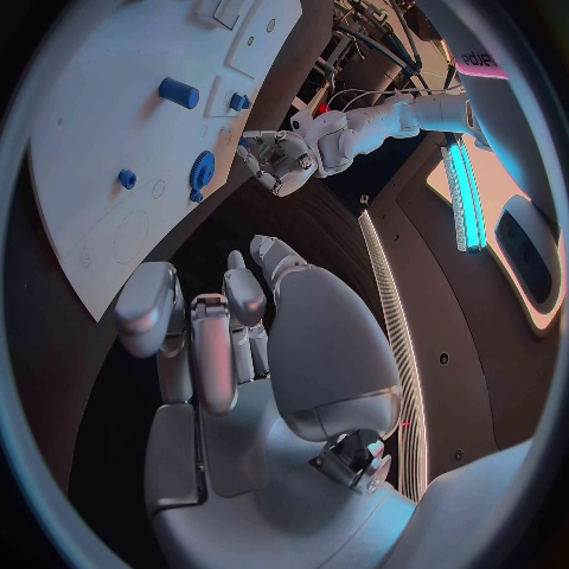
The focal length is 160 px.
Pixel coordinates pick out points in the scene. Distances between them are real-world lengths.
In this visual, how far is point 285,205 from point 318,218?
496 mm

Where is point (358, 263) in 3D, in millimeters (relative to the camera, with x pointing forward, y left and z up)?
(1867, -1002, 202)

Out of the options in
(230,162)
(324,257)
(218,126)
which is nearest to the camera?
(218,126)

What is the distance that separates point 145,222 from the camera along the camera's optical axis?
16.6cm

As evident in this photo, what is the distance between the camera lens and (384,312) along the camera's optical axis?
170.6 cm

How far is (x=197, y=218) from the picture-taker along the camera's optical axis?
36.6 cm

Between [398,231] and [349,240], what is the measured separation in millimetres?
824

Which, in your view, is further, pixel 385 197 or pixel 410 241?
pixel 385 197

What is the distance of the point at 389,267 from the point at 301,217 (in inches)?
55.33

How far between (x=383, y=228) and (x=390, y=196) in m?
0.600

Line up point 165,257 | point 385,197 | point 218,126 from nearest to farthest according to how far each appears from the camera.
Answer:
1. point 218,126
2. point 165,257
3. point 385,197

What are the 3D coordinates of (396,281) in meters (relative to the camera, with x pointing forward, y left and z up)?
(1.697, -1.482, 0.021)

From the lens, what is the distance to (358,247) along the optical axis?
216.3 centimetres

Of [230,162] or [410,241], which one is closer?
[230,162]

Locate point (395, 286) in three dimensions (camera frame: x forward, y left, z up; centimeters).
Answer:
(169.6, -146.1, -2.7)

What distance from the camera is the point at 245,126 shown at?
32.0cm

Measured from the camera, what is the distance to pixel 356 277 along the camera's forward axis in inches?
64.45

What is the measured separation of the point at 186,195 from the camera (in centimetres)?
24.1

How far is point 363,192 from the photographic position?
2.647m

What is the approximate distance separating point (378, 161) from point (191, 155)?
10.999ft

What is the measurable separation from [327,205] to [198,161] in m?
2.198

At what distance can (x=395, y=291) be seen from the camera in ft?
5.494

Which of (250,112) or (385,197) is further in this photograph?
(385,197)
